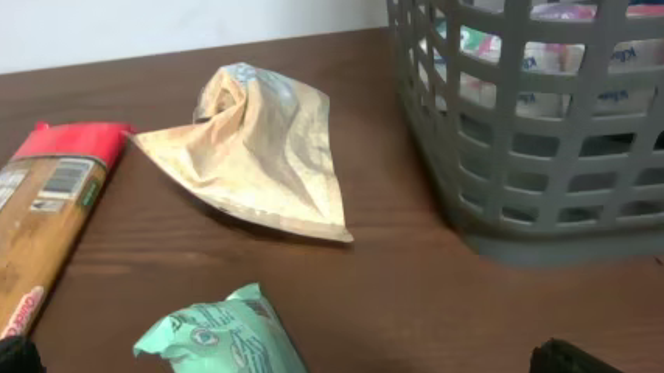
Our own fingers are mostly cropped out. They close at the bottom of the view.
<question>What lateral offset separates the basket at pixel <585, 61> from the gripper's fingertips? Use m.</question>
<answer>Looks like 0.121 meters right.</answer>
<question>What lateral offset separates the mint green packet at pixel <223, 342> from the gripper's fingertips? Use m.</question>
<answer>Looks like 0.027 meters left.</answer>
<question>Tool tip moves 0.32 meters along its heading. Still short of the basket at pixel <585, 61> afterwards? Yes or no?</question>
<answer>No</answer>
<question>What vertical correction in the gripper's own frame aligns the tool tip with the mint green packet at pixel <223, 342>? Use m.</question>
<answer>The gripper should go 0.094 meters down.</answer>
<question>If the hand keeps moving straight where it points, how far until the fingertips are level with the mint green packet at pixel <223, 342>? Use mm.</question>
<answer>Still 106 millimeters.</answer>
